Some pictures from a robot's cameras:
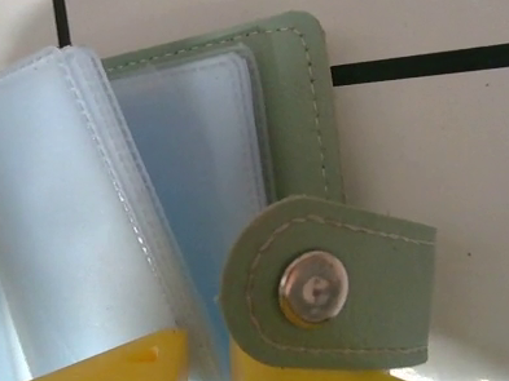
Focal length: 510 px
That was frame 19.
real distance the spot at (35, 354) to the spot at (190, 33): 81 mm.
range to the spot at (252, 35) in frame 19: 92 mm.
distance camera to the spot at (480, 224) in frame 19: 97 mm.
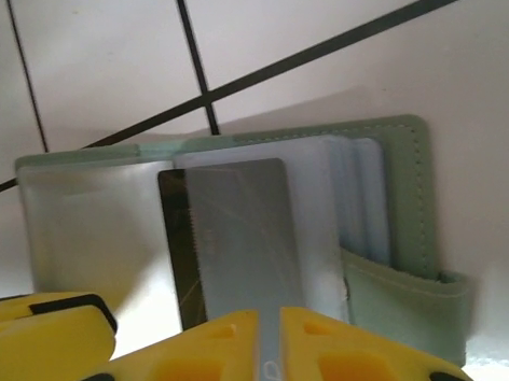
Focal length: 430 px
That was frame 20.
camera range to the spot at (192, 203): 140 mm.
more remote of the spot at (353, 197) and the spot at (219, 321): The spot at (353, 197).
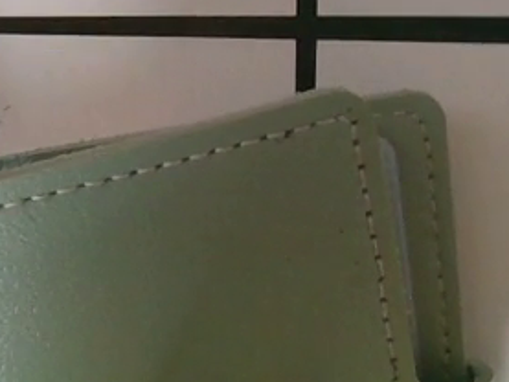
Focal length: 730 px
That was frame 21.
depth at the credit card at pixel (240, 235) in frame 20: 133 mm.
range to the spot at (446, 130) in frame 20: 104 mm.
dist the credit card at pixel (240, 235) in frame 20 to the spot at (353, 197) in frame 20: 39 mm.
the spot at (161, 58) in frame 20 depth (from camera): 151 mm.
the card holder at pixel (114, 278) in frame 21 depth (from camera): 88 mm.
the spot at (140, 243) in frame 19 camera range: 94 mm.
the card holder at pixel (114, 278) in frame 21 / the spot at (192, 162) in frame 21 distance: 17 mm.
